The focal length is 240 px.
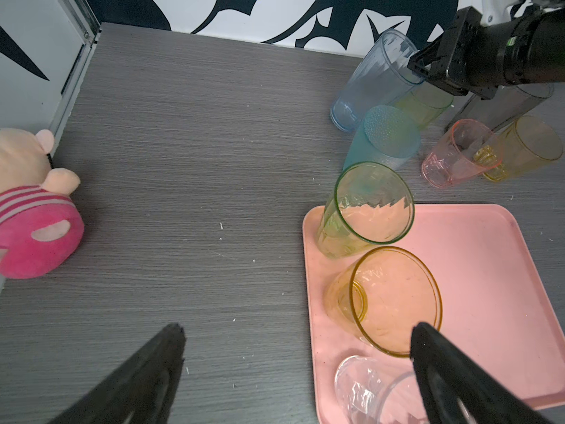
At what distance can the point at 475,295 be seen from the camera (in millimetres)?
350

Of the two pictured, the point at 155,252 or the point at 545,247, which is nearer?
the point at 155,252

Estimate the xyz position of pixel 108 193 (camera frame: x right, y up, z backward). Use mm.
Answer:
(-248, 26, -352)

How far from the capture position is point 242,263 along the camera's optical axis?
337 mm

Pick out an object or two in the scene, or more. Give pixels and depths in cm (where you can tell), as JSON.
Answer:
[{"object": "smoke-grey glass", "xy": [505, 106]}, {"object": "short yellow glass", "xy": [524, 150]}, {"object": "salmon-pink tray", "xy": [480, 275], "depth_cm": 36.2}, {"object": "tall blue glass", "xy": [370, 84]}]

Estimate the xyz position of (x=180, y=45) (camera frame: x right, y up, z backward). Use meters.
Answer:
(-0.199, 0.308, -0.466)

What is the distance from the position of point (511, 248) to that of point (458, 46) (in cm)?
33.3

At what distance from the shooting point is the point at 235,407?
11.12 inches

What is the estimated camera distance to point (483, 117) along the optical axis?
389 millimetres

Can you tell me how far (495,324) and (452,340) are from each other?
3.02 inches

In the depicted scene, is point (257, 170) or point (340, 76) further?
point (340, 76)

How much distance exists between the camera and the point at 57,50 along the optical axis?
445mm

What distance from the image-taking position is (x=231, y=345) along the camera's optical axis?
11.92 inches

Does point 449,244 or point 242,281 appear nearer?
point 242,281

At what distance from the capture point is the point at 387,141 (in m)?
0.292

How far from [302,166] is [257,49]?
27.3cm

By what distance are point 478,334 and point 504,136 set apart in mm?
300

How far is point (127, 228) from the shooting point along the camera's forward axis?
338 millimetres
